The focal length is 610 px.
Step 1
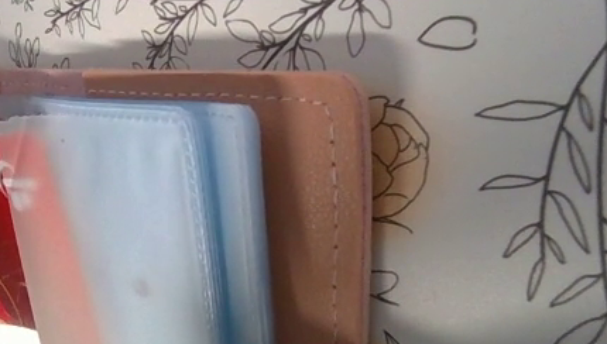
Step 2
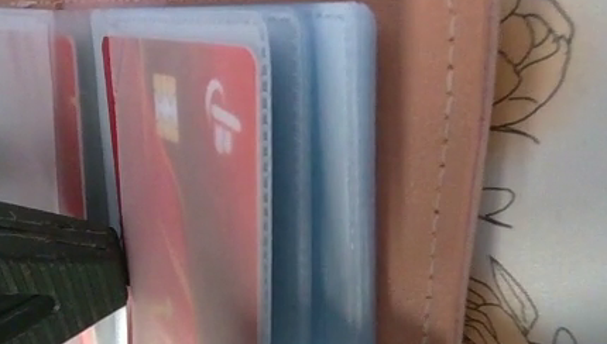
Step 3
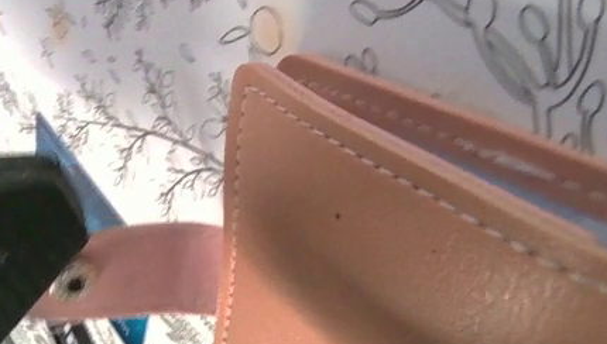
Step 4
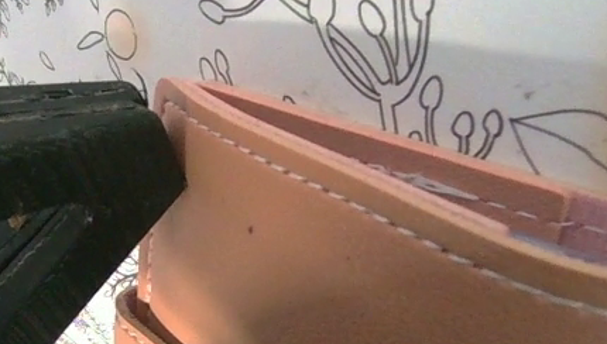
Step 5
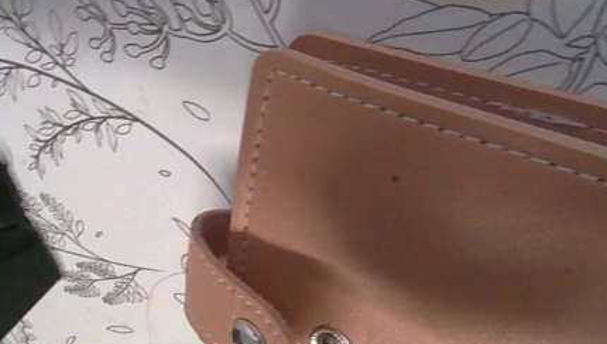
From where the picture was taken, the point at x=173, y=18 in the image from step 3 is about 0.138 m away.
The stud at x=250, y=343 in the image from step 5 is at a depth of 0.110 m.
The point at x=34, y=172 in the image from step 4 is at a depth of 0.068 m.
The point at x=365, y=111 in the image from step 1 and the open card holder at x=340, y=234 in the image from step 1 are 0.017 m apart.
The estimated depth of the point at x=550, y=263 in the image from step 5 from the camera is 0.091 m.
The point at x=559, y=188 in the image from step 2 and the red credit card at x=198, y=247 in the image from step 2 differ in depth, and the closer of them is the point at x=559, y=188 in the image from step 2.
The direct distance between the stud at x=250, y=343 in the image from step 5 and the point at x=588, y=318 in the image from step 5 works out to 0.054 m.
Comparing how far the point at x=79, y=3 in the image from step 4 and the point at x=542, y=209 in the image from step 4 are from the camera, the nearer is the point at x=542, y=209 in the image from step 4.
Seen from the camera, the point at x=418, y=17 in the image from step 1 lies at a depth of 0.078 m.
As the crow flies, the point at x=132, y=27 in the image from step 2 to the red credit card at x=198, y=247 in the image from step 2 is 0.040 m.
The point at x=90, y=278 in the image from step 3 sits 0.117 m from the camera.
